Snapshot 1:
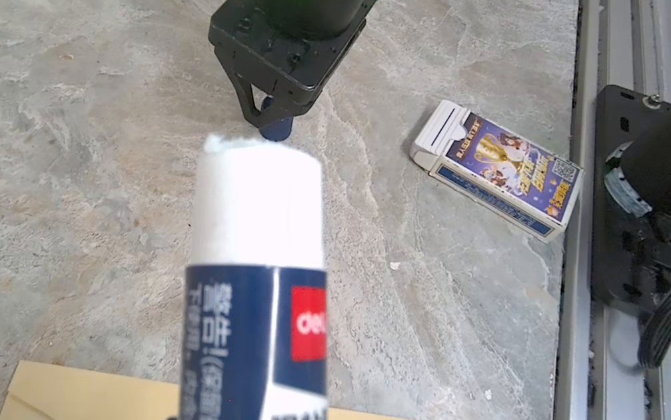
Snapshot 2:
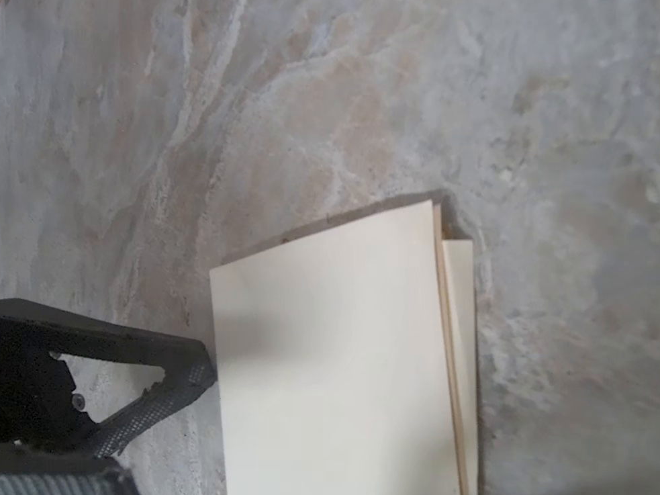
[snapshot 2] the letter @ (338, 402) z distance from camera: 120 millimetres
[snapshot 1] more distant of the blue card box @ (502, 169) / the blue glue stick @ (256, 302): The blue card box
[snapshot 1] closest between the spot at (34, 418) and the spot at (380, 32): The spot at (34, 418)
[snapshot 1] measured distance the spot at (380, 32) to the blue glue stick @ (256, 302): 413 millimetres
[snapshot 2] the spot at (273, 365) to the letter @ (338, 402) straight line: 29 millimetres
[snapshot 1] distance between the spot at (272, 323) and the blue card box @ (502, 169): 316 millimetres
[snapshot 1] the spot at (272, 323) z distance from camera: 68 millimetres
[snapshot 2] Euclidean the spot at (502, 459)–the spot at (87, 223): 246 millimetres
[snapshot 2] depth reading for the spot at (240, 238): 162 millimetres
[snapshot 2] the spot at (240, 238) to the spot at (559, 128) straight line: 109 millimetres
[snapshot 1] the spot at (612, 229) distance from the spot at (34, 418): 382 millimetres
